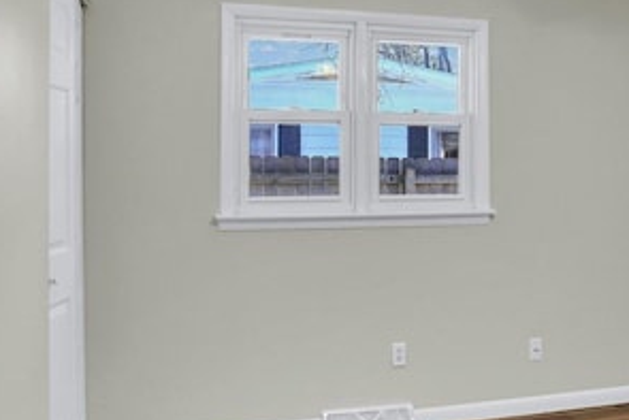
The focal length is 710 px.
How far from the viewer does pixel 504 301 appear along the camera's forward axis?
382cm

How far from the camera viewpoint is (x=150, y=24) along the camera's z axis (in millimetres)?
3519

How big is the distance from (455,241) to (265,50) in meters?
1.41

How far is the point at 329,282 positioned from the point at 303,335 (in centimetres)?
30

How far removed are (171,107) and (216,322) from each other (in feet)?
3.48

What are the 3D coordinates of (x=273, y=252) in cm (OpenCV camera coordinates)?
(-19, 22, 363)

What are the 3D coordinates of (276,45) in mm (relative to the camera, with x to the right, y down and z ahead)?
(-176, -836, 3732)

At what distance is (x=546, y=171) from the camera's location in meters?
3.86

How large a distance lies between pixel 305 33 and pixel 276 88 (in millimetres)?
323

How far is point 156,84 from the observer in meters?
3.52

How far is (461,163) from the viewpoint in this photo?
3863mm

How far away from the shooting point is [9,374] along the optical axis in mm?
1959

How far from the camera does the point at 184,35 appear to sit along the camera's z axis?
355 centimetres

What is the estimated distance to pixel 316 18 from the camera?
3.66 m

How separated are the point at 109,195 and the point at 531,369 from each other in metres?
2.39

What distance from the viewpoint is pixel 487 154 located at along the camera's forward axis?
150 inches

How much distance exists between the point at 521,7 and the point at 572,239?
1329mm

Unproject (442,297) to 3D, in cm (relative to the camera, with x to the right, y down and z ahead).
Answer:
(70, 47, 377)
